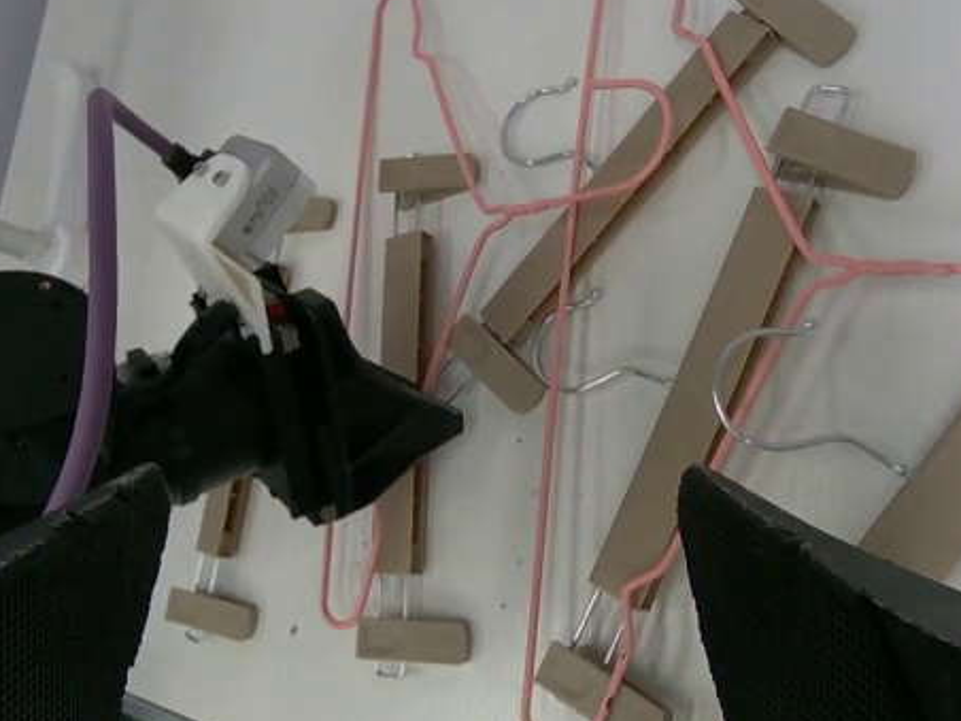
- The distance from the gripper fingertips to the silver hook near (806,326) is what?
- The gap is 230 mm.
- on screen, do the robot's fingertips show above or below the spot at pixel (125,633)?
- In the picture, the robot's fingertips are above the spot at pixel (125,633).
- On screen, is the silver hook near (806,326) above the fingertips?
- Yes.
